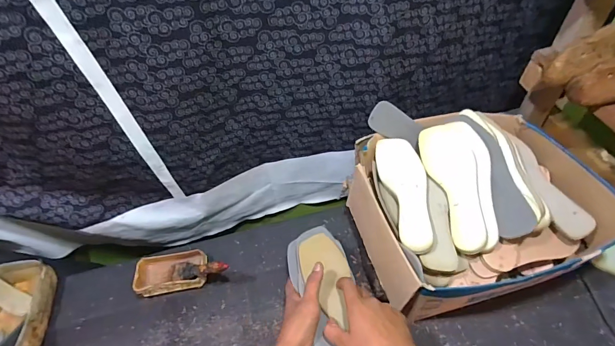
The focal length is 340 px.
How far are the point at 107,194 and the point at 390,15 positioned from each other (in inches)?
29.11

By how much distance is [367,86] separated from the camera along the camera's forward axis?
746 millimetres

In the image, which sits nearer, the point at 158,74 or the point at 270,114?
the point at 158,74

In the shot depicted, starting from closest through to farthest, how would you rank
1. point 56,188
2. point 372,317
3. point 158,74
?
point 372,317, point 158,74, point 56,188

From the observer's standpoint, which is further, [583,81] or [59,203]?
[59,203]

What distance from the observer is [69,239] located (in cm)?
95.1

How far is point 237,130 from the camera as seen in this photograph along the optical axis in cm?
77.5

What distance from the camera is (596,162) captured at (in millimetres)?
772

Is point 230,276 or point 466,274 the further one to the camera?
point 230,276

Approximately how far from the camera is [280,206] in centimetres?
105.8

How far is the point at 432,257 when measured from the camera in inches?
20.39

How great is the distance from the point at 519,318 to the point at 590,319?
120mm

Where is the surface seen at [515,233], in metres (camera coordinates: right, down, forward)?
(0.320, 0.094, 0.519)

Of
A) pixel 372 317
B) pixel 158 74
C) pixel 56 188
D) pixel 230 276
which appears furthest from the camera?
pixel 56 188

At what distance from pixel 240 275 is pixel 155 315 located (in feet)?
0.597

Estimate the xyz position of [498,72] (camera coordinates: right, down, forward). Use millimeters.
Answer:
(462, -243, 817)

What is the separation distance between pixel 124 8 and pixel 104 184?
43.6cm

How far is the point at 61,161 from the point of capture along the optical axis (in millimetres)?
678

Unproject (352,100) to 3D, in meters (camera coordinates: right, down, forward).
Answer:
(0.103, -0.165, 0.771)

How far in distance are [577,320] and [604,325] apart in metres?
0.039

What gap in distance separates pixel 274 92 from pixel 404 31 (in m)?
0.289

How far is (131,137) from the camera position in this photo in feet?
2.218

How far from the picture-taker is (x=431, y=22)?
0.670 m
